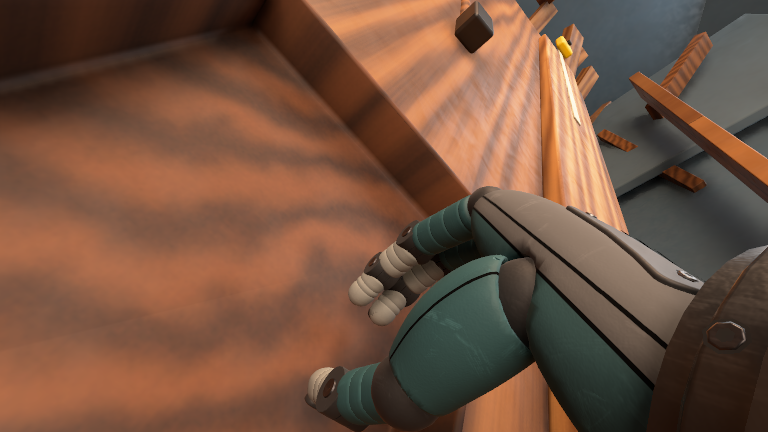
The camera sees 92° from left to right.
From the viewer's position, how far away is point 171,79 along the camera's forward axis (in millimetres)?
165

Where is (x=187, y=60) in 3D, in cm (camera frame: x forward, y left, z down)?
(17.6, 9.4, -7.4)

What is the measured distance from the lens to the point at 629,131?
6.242 feet

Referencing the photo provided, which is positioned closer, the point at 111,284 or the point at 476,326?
the point at 476,326

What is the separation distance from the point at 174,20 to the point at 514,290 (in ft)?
0.589

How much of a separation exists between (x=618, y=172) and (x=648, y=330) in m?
1.964

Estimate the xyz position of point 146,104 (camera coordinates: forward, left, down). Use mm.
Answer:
(151, 97, -45)

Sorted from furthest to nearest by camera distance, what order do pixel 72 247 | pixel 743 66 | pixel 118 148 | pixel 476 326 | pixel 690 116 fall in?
pixel 743 66
pixel 690 116
pixel 118 148
pixel 72 247
pixel 476 326

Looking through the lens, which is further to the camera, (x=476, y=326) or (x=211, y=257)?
(x=211, y=257)

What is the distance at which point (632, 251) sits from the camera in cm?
6.6

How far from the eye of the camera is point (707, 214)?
1.308 m

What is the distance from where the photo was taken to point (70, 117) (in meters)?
0.129

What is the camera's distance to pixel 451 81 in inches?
17.82

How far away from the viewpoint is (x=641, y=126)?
73.13 inches

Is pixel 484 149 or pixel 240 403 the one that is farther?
pixel 484 149

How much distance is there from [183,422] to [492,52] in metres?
0.754

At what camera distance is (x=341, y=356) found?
159 mm

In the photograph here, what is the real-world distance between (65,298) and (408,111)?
276mm

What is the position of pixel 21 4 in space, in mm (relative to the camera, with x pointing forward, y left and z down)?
(104, 101, -59)

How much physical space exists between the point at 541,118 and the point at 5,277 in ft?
2.529

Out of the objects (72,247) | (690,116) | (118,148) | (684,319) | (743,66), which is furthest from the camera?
(743,66)

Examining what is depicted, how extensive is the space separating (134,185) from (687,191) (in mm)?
1842

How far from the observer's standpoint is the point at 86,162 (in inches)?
4.94
